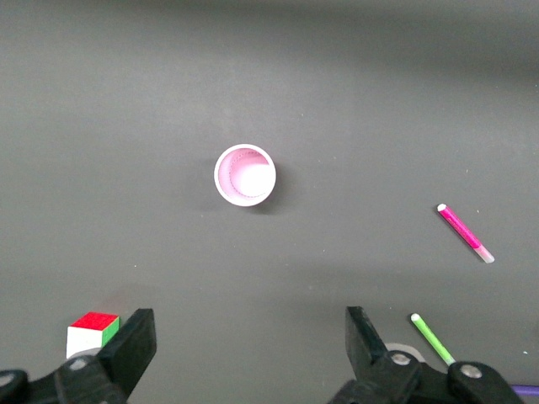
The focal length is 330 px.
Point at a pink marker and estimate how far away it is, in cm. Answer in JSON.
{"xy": [465, 233], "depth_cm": 54.7}
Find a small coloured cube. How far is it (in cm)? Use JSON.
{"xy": [93, 331], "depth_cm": 54.6}
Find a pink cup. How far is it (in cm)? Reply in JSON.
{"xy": [245, 176], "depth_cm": 56.2}
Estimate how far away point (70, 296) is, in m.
0.604
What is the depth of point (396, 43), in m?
0.538
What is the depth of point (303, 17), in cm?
54.1
